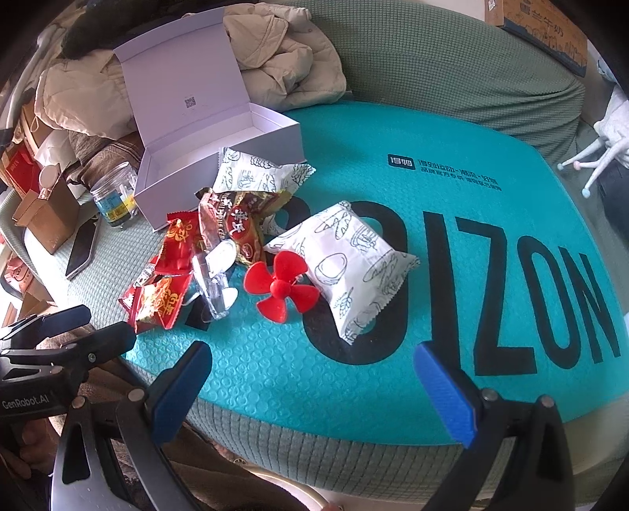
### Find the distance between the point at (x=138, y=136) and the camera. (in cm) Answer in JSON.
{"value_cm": 35.8}

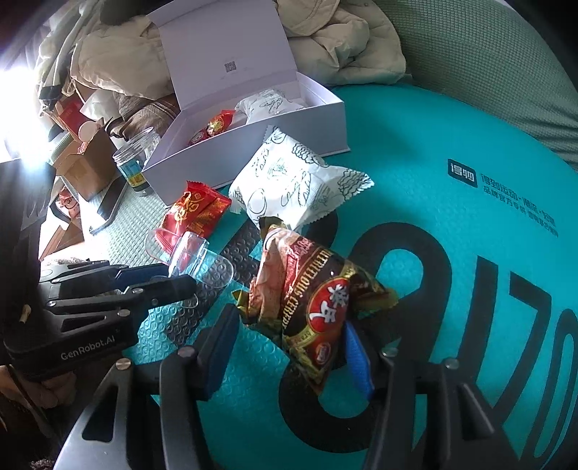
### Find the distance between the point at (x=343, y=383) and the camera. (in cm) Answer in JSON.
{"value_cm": 11.5}

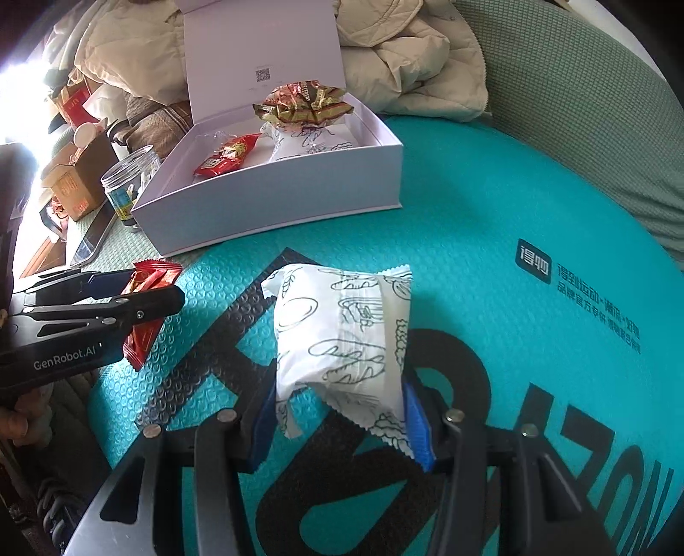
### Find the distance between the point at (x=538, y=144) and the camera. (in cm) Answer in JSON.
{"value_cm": 30.8}

